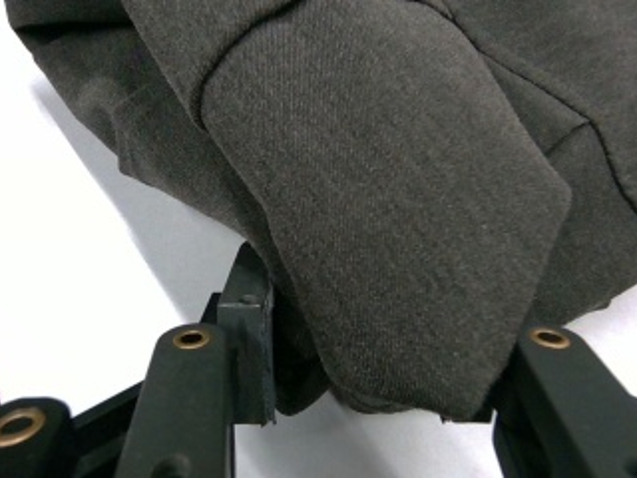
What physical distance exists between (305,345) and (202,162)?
4.3 centimetres

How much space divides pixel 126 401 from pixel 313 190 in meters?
0.04

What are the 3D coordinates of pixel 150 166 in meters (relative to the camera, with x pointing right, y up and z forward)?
(-0.039, 0.017, 0.099)

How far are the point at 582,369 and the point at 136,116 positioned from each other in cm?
9.8

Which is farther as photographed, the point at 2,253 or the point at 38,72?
the point at 38,72

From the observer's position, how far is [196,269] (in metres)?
0.15

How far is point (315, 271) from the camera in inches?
2.82

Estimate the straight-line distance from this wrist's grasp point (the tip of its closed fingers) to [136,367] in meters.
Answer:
0.07

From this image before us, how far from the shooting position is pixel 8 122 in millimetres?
166

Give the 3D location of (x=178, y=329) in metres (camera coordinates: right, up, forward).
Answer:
(-0.024, -0.015, 0.072)

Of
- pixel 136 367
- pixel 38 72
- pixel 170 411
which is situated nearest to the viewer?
pixel 170 411

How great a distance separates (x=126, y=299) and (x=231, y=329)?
0.252 ft

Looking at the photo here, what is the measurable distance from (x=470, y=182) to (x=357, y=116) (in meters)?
0.02

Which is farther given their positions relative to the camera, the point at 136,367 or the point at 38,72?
the point at 38,72

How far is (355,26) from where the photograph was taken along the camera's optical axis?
0.229ft

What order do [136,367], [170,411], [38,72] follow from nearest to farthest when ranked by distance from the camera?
[170,411] → [136,367] → [38,72]

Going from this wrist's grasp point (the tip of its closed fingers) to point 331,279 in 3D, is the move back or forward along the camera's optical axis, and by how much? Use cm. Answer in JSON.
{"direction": "back", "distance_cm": 4.1}

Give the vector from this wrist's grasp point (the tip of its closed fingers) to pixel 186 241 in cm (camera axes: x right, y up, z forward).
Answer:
(-5.2, 0.5, 3.8)

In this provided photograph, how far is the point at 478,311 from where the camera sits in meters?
0.07

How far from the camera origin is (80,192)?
0.15 m

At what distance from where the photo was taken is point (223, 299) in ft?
0.26

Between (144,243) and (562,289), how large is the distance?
0.13 metres

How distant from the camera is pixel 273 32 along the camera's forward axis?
0.230 feet

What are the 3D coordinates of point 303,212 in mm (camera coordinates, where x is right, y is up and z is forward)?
(-3, 4, 71)

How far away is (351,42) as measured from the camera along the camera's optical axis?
0.228 feet

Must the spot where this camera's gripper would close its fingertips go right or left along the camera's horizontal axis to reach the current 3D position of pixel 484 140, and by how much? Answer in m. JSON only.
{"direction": "right", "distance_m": 0.021}

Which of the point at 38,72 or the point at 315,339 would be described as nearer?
the point at 315,339
